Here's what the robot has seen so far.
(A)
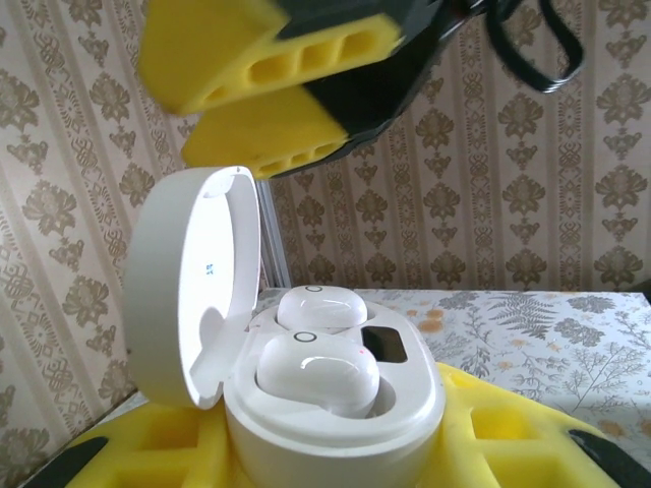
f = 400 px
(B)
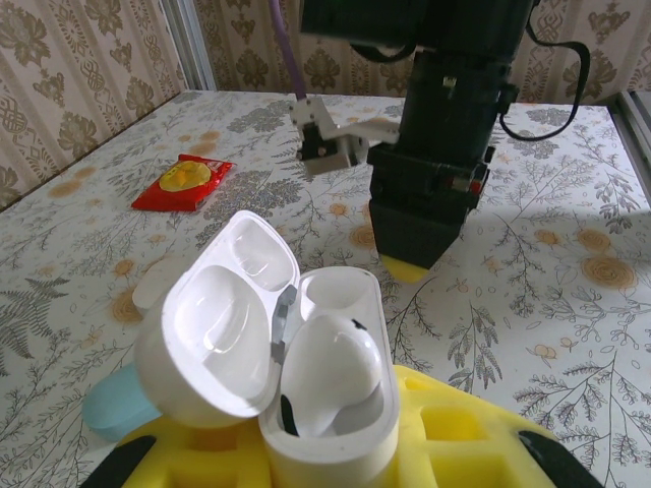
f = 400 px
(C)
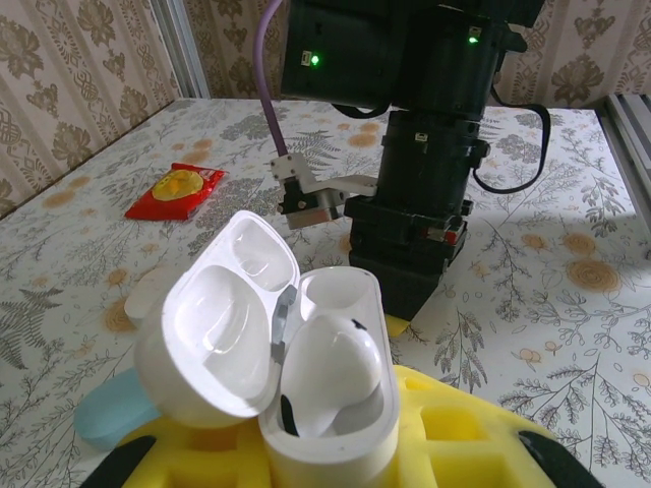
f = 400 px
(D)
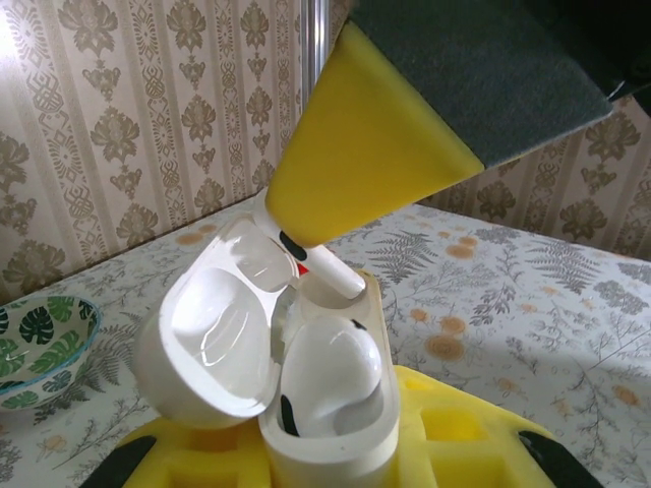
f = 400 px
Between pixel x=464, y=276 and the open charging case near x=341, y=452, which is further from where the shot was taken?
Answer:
pixel x=464, y=276
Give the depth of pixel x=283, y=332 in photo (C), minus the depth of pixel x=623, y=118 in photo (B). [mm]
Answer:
-448
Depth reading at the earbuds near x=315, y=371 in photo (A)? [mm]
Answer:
64
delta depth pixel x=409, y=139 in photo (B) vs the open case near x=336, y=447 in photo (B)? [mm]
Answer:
185
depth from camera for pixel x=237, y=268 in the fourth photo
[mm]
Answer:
76
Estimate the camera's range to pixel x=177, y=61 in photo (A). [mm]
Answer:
89
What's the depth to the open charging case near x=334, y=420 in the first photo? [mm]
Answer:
58
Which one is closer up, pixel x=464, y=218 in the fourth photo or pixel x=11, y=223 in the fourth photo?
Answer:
pixel x=11, y=223 in the fourth photo
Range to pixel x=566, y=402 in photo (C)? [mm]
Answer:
253
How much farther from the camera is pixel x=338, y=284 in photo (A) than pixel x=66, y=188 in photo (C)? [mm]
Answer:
377
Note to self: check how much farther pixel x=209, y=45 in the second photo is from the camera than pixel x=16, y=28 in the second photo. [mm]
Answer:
262
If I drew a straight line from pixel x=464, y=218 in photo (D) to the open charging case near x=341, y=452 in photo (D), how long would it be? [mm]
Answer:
693
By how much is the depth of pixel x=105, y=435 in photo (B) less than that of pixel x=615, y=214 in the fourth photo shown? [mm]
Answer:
377
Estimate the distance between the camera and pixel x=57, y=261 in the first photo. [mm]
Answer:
522
